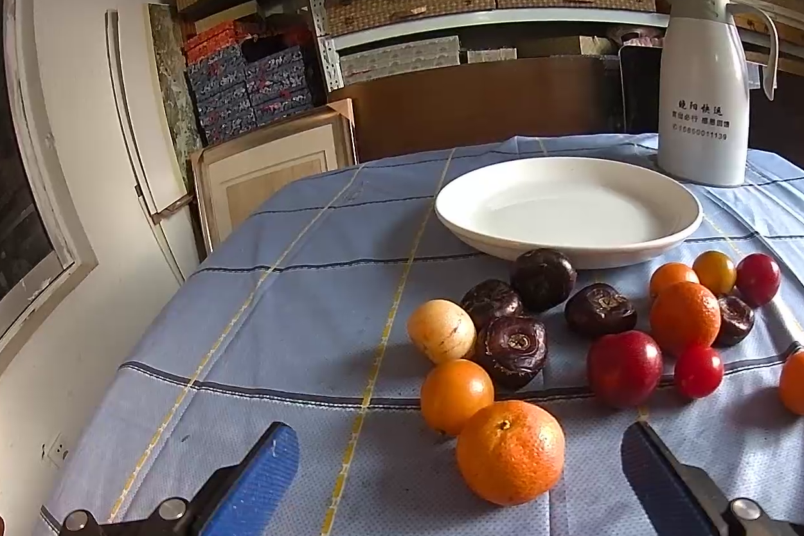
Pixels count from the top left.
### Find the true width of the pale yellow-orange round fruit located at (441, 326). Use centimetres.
4.0 cm

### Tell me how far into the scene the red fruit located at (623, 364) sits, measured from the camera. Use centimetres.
18.2 cm

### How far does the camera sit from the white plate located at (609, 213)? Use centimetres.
37.5 cm

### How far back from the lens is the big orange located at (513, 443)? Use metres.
0.149 m

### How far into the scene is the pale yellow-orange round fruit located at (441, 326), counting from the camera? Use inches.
8.7 in

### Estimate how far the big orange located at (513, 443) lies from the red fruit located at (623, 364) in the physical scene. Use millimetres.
73 mm

